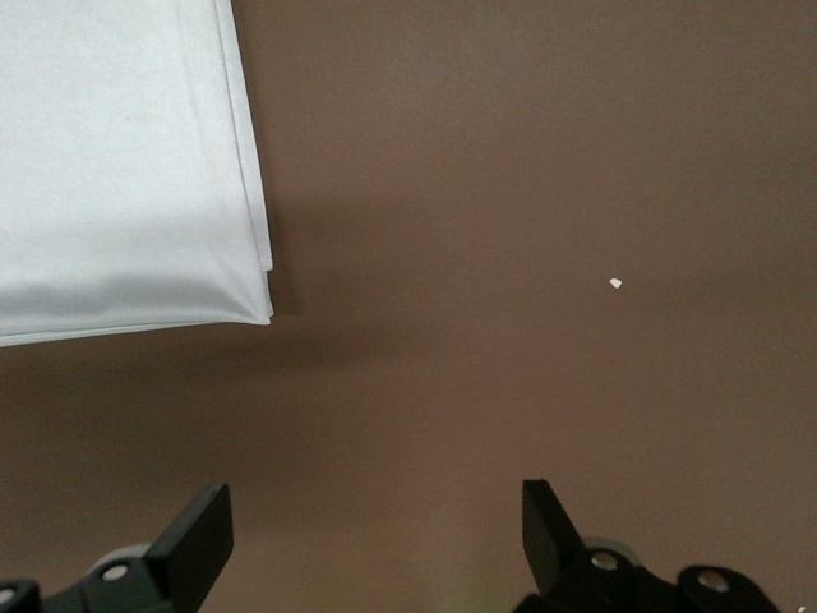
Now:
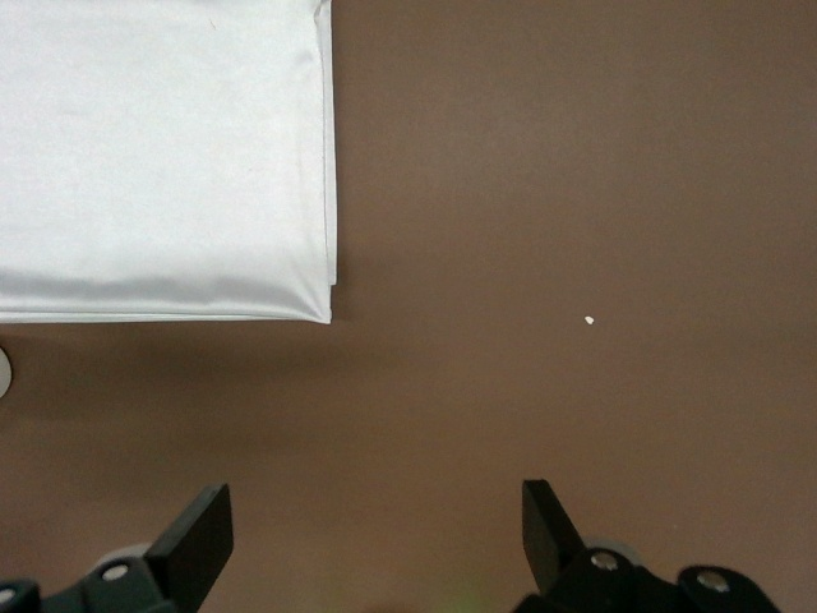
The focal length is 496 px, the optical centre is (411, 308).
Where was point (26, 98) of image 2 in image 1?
out of view
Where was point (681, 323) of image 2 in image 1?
[734, 275]
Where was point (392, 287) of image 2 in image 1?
[350, 265]
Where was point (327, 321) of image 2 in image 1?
[265, 320]
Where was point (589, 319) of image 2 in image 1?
[615, 282]
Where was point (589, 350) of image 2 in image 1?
[616, 321]
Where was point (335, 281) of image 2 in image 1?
[270, 265]
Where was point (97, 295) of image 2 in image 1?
out of view
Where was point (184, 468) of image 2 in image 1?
[115, 517]
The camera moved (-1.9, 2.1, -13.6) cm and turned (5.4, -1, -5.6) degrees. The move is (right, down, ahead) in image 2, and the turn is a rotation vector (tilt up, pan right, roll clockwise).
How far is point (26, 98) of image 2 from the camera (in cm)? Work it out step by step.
Same point in image 1: out of view, so can't triangulate
Estimated depth ≈ 47.6 cm
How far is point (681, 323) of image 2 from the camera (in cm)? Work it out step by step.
Same point in image 1: (734, 275)
Lens distortion: small
Without the rotation = (734, 275) rotated by (-5.4, 1, 5.6) degrees = (746, 354)
Parallax in x = 746 - 681 = 65 px
Pixels from centre = 746 - 411 = 335 px
Depth = (focal length × move right - pixels from centre × move ahead) / parallax = (496 × (-1.9) - 335 × (-13.6)) / 65 = (-942.4 - (-4556)) / 65 = 3613.6 / 65 = 55.6 cm
